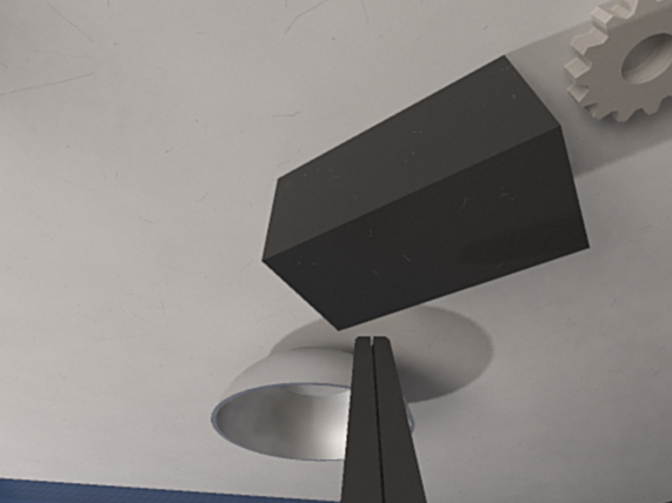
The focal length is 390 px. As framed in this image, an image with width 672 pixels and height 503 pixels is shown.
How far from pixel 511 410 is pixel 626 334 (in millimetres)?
121

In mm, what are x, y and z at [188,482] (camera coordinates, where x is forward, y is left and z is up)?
(495, 185, -290)

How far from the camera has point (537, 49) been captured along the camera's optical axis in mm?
128

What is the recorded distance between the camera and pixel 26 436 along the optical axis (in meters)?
0.387

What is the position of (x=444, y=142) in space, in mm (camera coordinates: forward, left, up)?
(117, -32, 32)

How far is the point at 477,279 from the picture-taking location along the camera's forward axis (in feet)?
0.449

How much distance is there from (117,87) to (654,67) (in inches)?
7.03

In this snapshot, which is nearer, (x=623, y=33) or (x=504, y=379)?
(x=623, y=33)

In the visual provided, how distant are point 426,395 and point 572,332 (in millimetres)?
118

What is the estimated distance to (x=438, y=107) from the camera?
0.131 m

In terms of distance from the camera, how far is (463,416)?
338 mm

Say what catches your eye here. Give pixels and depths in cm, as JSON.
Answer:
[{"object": "block", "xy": [428, 202], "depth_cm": 11.3}, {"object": "gear", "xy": [626, 29], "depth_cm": 11.4}, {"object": "bowl", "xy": [291, 408], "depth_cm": 30.1}]

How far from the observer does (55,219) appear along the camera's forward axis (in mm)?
182

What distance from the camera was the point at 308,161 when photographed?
0.158 meters

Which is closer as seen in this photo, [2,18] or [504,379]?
[2,18]

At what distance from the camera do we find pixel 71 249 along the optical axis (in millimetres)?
197

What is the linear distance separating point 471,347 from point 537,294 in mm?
60
